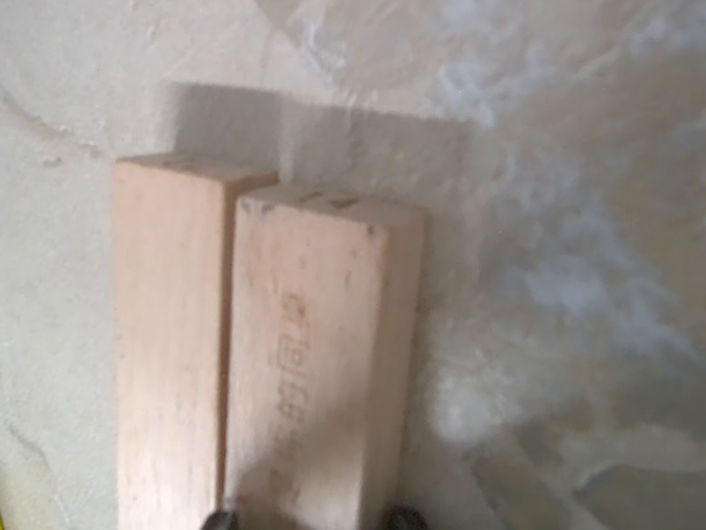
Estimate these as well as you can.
> Which is farther out, the spot at 87,392 or the spot at 494,272?
[a] the spot at 494,272 [b] the spot at 87,392
[b] the spot at 87,392
> What's the depth of the spot at 338,92 in this frame?
[a] 9.0 cm [b] 79.1 cm [c] 38.4 cm [d] 18.6 cm
[a] 9.0 cm
> Please tell me the depth of the spot at 439,456 as seen from the camera.
[a] 6.6 cm [b] 9.6 cm
[b] 9.6 cm
> How far into the scene is the spot at 650,145, counting from the camera?
[a] 7.3 cm [b] 3.4 cm
[a] 7.3 cm
> Estimate how far from the lens the spot at 661,451 is.
[a] 12.1 cm [b] 8.1 cm [c] 18.3 cm [d] 5.3 cm
[b] 8.1 cm
> Find the distance between the spot at 499,163 and the spot at 650,145.
1.8 cm.
